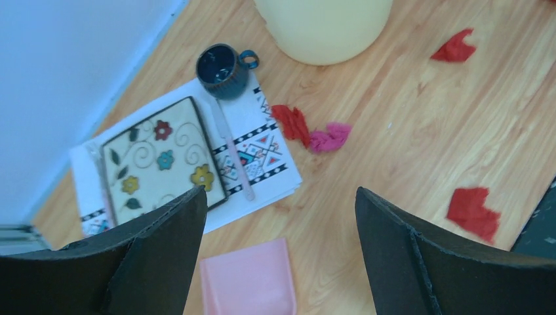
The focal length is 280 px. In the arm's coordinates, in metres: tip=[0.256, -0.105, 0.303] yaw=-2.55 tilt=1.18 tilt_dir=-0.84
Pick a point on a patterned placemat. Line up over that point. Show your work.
Patterned placemat: pixel (262, 151)
Spot straight below the gripper: (343, 221)
Offset right in the image ≈ -0.126 m
Offset up in the image ≈ 0.115 m
Image right, in the arm's axes = (cos(yaw), sin(yaw)) = (cos(-2.55), sin(-2.55)) = (-0.830, -0.558)
Image up, in the arm's axes = (-sin(yaw), cos(yaw)) = (0.558, -0.830)
Move = offset right · image right + offset up · image up = -0.126 · (-0.830, -0.558) + 0.115 · (0.558, -0.830) = (0.169, -0.025) m
New position = tip + move = (0.256, -0.105) + (0.169, -0.025) = (0.425, -0.130) m
Length of the move = √(0.169² + (-0.025)²) = 0.171 m
Lined up before the move (within 0.02 m)? 0.171 ≥ 0.02, so no
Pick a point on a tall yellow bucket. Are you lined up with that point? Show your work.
Tall yellow bucket: pixel (324, 26)
Spot straight below the gripper: (343, 221)
Offset right in the image ≈ 0.001 m
Offset up in the image ≈ 0.242 m
Image right, in the arm's axes = (cos(yaw), sin(yaw)) = (cos(-2.55), sin(-2.55)) = (-0.830, -0.558)
Image up, in the arm's axes = (-sin(yaw), cos(yaw)) = (0.558, -0.830)
Move = offset right · image right + offset up · image up = 0.001 · (-0.830, -0.558) + 0.242 · (0.558, -0.830) = (0.134, -0.201) m
New position = tip + move = (0.256, -0.105) + (0.134, -0.201) = (0.390, -0.306) m
Length of the move = √(0.134² + (-0.201)²) = 0.242 m
Lined up (within 0.02 m)? 0.242 ≥ 0.02, so no
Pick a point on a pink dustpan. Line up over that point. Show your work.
Pink dustpan: pixel (248, 285)
Spot straight below the gripper: (343, 221)
Offset right in the image ≈ -0.145 m
Offset up in the image ≈ -0.095 m
Image right, in the arm's axes = (cos(yaw), sin(yaw)) = (cos(-2.55), sin(-2.55)) = (-0.830, -0.558)
Image up, in the arm's axes = (-sin(yaw), cos(yaw)) = (0.558, -0.830)
Move = offset right · image right + offset up · image up = -0.145 · (-0.830, -0.558) + (-0.095) · (0.558, -0.830) = (0.067, 0.160) m
New position = tip + move = (0.256, -0.105) + (0.067, 0.160) = (0.323, 0.055) m
Length of the move = √(0.067² + 0.160²) = 0.173 m
Lined up before the move (within 0.02 m)? 0.173 ≥ 0.02, so no
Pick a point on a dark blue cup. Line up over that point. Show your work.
Dark blue cup: pixel (223, 64)
Spot straight below the gripper: (343, 221)
Offset right in the image ≈ -0.188 m
Offset up in the image ≈ 0.266 m
Image right, in the arm's axes = (cos(yaw), sin(yaw)) = (cos(-2.55), sin(-2.55)) = (-0.830, -0.558)
Image up, in the arm's axes = (-sin(yaw), cos(yaw)) = (0.558, -0.830)
Move = offset right · image right + offset up · image up = -0.188 · (-0.830, -0.558) + 0.266 · (0.558, -0.830) = (0.304, -0.116) m
New position = tip + move = (0.256, -0.105) + (0.304, -0.116) = (0.560, -0.221) m
Length of the move = √(0.304² + (-0.116)²) = 0.325 m
Lined up before the move (within 0.02 m)? 0.325 ≥ 0.02, so no
